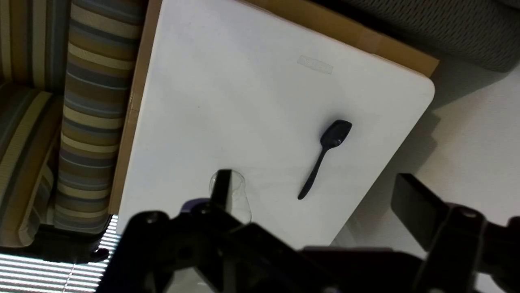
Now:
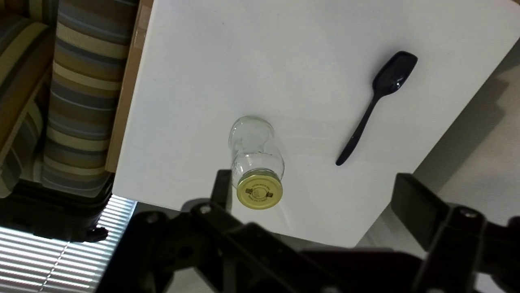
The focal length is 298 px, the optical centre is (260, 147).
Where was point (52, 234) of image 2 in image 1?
[60, 258]
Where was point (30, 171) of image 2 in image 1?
[45, 217]
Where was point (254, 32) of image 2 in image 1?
[223, 110]
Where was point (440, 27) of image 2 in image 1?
[368, 98]
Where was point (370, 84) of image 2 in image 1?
[318, 140]
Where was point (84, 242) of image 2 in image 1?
[89, 263]
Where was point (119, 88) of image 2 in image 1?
[117, 151]
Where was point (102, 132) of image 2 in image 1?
[103, 183]
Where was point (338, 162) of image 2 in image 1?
[299, 197]
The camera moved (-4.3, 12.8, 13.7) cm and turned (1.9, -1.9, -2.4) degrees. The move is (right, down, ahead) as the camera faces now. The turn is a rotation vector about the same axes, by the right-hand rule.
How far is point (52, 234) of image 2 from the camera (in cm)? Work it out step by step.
Same point in image 1: (60, 258)
Lens distortion: small
Corrected for the turn = (60, 258) rotated by (-1.9, 1.9, 2.4) degrees = (67, 259)
Parallax in y = 259 - 234 = 25 px
Pixels from centre = 259 - 147 = 112 px
Depth = (focal length * move down - pixels from centre * move ahead) / parallax = (298 * 12.8 - 112 * 13.7) / 25 = (3814.4 - 1534.4) / 25 = 2280 / 25 = 91.2 cm
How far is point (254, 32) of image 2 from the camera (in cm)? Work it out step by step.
Same point in image 1: (223, 110)
Lens distortion: small
Corrected for the turn = (223, 110) rotated by (-1.9, 1.9, 2.4) degrees = (234, 119)
Parallax in y = 119 - 32 = 87 px
Pixels from centre = 119 - 147 = -28 px
Depth = (focal length * move down - pixels from centre * move ahead) / parallax = (298 * 12.8 - (-28) * 13.7) / 87 = (3814.4 - (-383.6)) / 87 = 4198 / 87 = 48.3 cm
